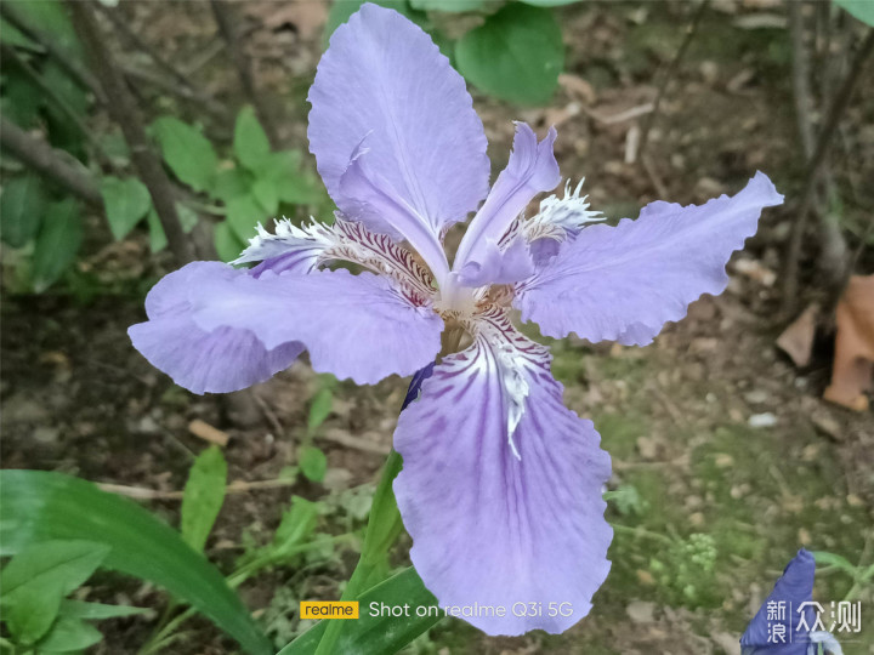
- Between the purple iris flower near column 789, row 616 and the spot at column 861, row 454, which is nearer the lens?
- The purple iris flower near column 789, row 616 is nearer the lens.
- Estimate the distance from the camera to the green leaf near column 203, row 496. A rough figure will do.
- The green leaf near column 203, row 496 sits about 0.33 m away.
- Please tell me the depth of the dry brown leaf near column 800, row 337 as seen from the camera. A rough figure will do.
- 0.40 m, roughly.
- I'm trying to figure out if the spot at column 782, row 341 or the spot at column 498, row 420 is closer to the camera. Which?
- The spot at column 498, row 420 is nearer the lens.
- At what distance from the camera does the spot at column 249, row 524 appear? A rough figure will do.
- It's 0.36 m away.
